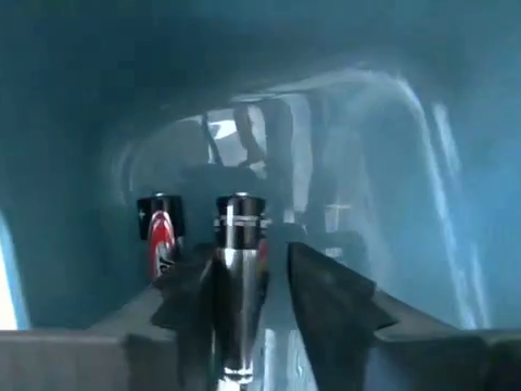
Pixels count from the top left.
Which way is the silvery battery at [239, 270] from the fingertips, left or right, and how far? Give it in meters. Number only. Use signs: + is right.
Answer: -0.006
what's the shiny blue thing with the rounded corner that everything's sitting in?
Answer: a blue plastic bin or tub
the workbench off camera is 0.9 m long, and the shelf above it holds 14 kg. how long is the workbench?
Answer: the workbench is 0.9 m long.
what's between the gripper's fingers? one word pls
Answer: battery
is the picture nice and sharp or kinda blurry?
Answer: it's kinda blurry, especially around the gripper fingers.
